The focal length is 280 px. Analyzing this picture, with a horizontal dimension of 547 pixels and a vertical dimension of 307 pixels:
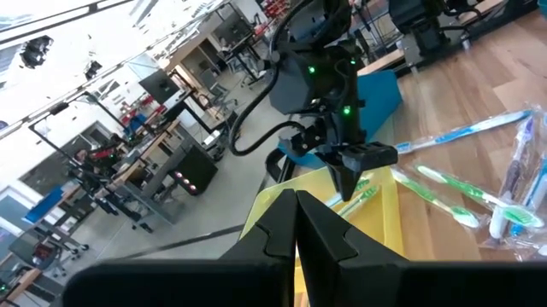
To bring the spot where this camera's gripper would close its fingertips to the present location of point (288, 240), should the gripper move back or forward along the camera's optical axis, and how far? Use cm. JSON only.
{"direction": "back", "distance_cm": 4.4}

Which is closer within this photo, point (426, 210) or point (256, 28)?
point (426, 210)

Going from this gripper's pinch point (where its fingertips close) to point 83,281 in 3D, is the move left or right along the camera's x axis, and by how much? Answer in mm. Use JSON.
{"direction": "left", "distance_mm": 34}

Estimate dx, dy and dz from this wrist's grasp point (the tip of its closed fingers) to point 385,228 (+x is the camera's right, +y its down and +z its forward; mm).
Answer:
(114, 62, 198)

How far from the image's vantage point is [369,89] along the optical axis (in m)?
0.646

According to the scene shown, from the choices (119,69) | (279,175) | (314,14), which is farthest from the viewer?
(119,69)

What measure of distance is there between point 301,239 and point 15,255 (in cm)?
542.9

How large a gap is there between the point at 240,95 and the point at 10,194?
4017mm

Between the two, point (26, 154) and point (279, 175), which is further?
point (26, 154)

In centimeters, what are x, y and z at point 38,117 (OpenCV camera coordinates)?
(-327.2, -53.7, 378.2)

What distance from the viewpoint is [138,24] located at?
4686 millimetres

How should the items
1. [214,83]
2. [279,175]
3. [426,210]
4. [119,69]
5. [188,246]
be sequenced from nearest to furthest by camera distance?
[426,210], [279,175], [188,246], [119,69], [214,83]

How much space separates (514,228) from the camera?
0.272 metres

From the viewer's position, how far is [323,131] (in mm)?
362

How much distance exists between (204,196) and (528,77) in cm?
325.2

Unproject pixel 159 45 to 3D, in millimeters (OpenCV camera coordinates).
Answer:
(-2056, -1966, 4881)

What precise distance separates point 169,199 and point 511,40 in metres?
4.024

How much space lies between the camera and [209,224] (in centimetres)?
272.5

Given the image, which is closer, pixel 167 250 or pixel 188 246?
pixel 188 246

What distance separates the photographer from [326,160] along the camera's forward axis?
39.4 centimetres

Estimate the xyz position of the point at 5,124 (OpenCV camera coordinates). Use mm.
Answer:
(-3678, -435, 3731)

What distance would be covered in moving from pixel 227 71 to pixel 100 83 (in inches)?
90.42

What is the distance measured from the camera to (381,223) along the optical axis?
39.1 cm

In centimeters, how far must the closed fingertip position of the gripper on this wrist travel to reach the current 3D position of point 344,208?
35.5

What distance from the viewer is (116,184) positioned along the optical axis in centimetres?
305.9

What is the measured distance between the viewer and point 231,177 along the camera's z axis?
3.289m

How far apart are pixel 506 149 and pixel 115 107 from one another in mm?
5101
